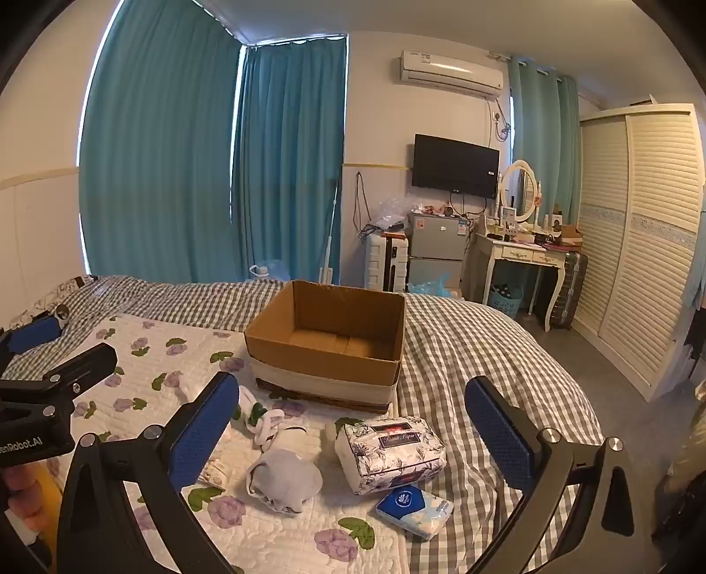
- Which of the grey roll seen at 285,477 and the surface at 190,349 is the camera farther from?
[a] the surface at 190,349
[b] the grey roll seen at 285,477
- a
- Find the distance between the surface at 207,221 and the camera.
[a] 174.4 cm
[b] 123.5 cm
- a
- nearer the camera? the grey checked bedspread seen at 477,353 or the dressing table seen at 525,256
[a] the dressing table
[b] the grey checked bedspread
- b
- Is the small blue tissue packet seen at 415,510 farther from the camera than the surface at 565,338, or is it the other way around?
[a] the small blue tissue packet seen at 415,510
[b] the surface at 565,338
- b
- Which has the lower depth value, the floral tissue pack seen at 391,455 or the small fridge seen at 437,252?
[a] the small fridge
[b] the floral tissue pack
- b
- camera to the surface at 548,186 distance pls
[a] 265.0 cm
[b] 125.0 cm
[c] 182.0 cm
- c
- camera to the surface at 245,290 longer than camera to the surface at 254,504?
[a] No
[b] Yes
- b
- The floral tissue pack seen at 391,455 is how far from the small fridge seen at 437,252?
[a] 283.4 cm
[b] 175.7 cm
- b
